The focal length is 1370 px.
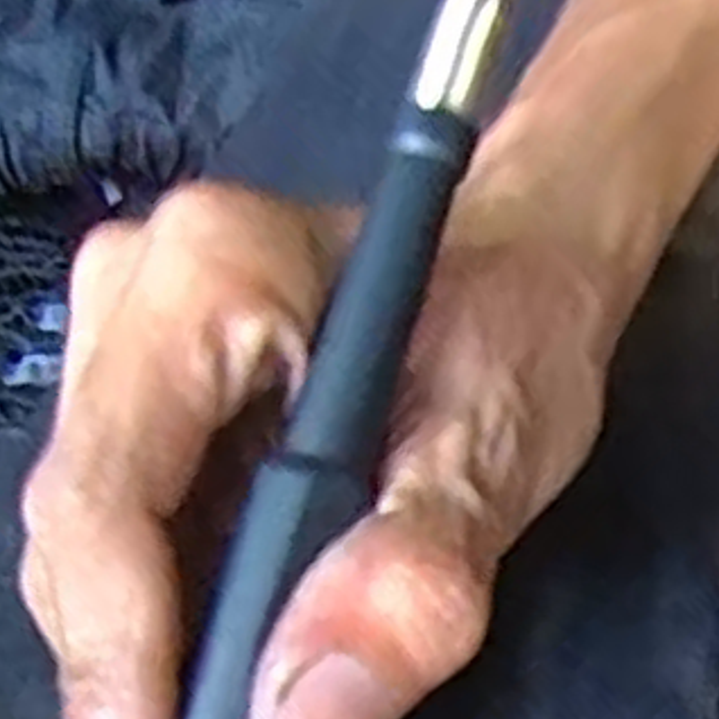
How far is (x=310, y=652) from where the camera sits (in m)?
0.18

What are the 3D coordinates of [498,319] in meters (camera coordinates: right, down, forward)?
(0.023, -0.006, 0.225)

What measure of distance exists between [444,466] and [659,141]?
0.10m

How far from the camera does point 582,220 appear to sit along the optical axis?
0.25 m

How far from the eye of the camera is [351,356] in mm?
205

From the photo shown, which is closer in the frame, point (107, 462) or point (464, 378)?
point (107, 462)

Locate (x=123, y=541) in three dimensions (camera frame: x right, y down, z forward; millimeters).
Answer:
(-32, 24, 182)

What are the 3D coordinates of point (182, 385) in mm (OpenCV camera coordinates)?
(-25, 4, 194)

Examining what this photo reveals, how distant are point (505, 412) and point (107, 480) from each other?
6.5 cm

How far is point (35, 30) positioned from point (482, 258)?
1.234 feet

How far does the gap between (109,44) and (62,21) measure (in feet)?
0.08

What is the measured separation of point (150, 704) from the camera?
0.591ft

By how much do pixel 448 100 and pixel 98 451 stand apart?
0.268ft

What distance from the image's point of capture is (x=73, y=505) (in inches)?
7.17

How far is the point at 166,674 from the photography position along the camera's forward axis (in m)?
0.18

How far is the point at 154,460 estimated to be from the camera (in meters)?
0.19

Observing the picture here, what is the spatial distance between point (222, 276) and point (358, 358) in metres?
0.02

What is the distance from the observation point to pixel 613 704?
240 millimetres

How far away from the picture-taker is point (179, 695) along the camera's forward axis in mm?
184
